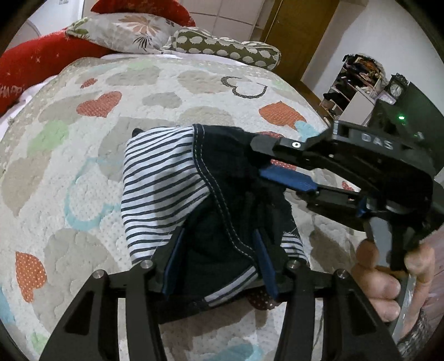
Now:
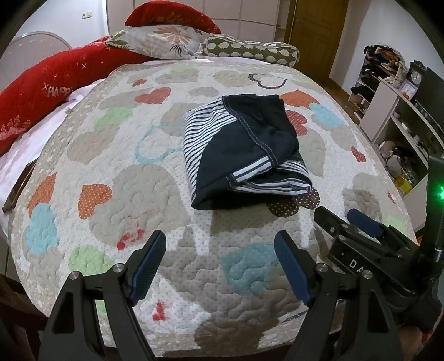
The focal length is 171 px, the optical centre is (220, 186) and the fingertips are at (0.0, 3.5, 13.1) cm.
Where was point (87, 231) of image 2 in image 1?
[35, 319]
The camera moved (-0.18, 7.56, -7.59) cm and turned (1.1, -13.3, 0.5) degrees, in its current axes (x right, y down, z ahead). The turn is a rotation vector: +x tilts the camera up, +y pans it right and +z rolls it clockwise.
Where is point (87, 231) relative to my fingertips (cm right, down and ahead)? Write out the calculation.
Same point in image 1: (35, 319)
Lens distortion: too large to triangulate
Estimated depth ≈ 15.5 cm
Right of the camera ≈ -16.0 cm
Down from the camera ≈ 5.3 cm
Offset = (right, down, depth) − fingertips = (-16.0, 5.3, 15.5) − (0.0, 3.5, 13.1) = (-16.0, 1.8, 2.4) cm
Is that point where the fingertips would close? no
